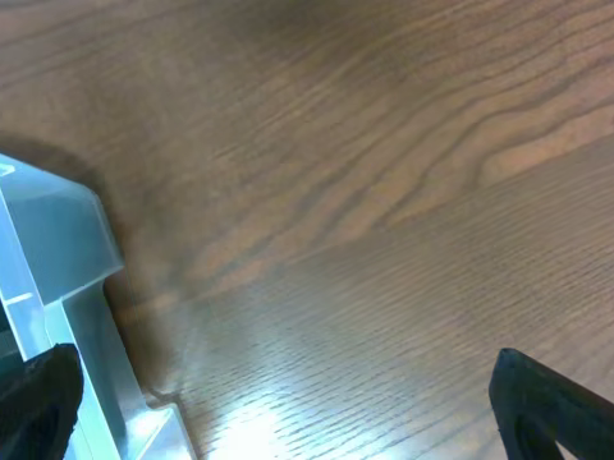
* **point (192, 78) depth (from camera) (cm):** 28.5
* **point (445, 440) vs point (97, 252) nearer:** point (97, 252)
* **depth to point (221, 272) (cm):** 28.8
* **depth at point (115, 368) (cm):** 25.9
